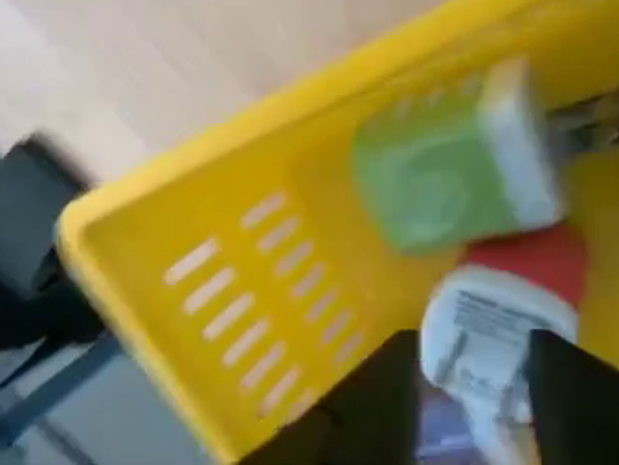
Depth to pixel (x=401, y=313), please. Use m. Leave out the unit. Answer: 0.167
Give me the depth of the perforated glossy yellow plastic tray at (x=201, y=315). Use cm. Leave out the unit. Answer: 14.1
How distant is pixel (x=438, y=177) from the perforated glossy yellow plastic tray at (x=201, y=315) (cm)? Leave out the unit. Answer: 6.9
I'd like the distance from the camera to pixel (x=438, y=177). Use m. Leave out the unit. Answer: 0.097
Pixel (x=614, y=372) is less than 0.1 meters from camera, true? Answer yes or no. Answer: Yes
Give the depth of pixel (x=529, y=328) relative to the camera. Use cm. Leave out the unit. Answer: 9.8
